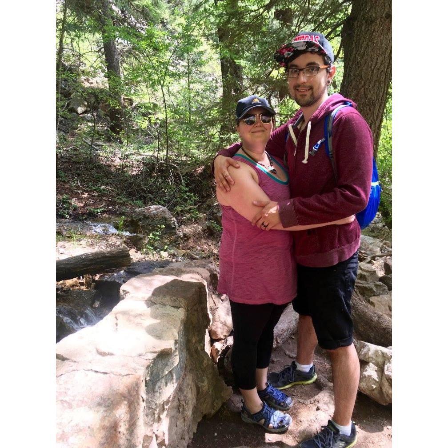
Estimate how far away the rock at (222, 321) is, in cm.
312.9
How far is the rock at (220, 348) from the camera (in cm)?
301.0
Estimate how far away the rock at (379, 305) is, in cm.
395.3
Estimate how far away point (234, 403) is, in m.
2.689
